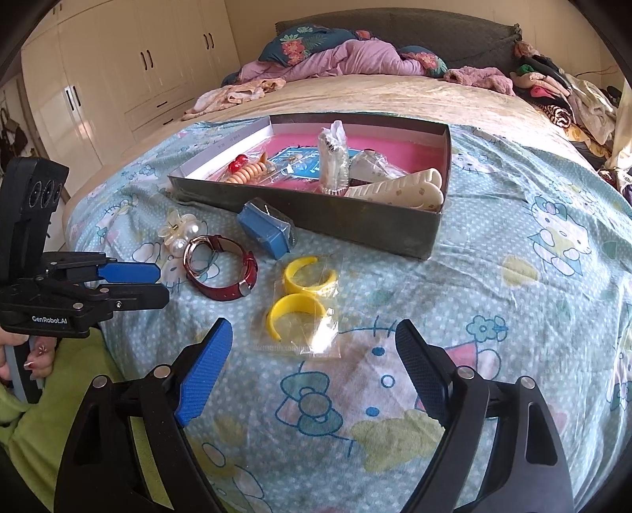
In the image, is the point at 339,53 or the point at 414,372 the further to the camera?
the point at 339,53

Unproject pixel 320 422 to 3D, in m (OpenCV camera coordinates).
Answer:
(0.003, 0.084, 0.104)

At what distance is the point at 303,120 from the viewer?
1.167ft

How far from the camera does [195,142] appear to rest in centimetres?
48.6

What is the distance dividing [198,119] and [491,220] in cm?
109.7

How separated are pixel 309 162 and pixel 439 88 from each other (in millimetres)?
859

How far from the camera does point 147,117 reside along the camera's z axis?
60.85 inches

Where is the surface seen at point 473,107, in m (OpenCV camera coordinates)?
(0.473, -0.451, 0.498)

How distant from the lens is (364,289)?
16.0 centimetres

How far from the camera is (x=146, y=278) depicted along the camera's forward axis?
18.0 centimetres

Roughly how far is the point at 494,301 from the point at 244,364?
0.164 meters

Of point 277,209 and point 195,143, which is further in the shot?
point 195,143

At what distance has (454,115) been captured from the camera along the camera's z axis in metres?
0.426

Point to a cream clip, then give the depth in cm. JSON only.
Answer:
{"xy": [399, 190], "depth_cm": 14.7}

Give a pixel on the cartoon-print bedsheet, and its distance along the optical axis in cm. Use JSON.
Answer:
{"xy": [514, 316], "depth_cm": 11.4}

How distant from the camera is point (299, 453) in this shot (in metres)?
0.095

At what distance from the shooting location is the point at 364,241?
0.585 feet

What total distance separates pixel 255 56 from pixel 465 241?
3103 mm

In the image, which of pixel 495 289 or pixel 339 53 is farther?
pixel 339 53
